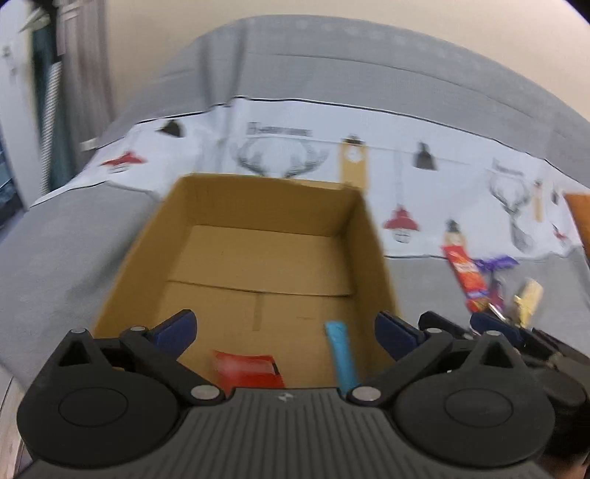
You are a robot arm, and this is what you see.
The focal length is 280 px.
Q: Could you check if the spot at pixel (134,443) is closer to the camera than 8 centimetres?
A: yes
Q: what depth is the open cardboard box near (372,251) at
A: 33 centimetres
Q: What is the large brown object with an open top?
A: It is an open cardboard box.
Q: Depth to the spot at pixel (394,199), please.
A: 52 centimetres
Q: If I'm looking through this camera, how far away is the blue stick packet near (341,354)?
A: 31 centimetres
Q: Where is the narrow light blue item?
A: It is inside the open cardboard box, on the right side.
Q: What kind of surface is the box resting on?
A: A grey fabric surface with a patterned white band
